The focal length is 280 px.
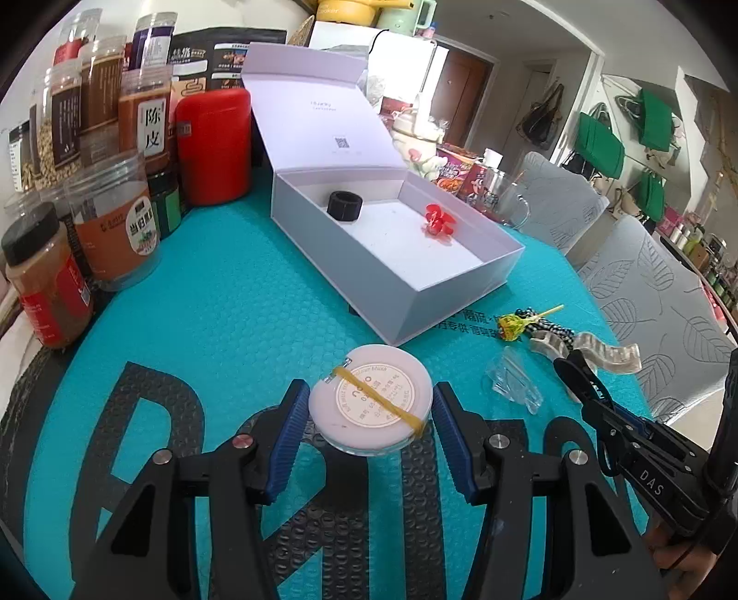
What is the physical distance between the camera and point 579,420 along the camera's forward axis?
20.5 cm

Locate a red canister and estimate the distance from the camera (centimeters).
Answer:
(215, 146), 25.7 centimeters

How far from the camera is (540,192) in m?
0.766

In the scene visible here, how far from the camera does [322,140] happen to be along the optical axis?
321 mm

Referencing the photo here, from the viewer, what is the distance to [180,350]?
0.168m

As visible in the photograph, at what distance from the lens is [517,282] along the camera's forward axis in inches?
13.89

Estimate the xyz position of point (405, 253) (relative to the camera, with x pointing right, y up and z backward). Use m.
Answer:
(0.043, 0.067, -0.319)

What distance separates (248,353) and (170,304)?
8.7 cm

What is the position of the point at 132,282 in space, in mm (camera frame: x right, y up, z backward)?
(-211, 27, -189)

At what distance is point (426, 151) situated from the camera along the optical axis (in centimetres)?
40.6

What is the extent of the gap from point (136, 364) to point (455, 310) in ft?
0.902

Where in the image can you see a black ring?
(344, 206)

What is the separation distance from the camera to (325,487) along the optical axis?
0.439 ft

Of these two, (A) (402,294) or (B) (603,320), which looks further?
(B) (603,320)

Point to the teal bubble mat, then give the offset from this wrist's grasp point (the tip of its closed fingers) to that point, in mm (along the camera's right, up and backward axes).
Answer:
[222, 314], offset (-113, 33, -70)

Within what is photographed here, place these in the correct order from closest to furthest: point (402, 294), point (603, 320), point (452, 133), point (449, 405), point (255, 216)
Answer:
point (449, 405) → point (402, 294) → point (255, 216) → point (603, 320) → point (452, 133)

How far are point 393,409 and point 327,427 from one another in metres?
0.027

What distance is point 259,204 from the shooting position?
0.333 meters

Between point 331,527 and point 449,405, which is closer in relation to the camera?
point 449,405

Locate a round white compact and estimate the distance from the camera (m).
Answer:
[370, 406], 0.108 m

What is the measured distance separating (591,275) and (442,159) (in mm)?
413
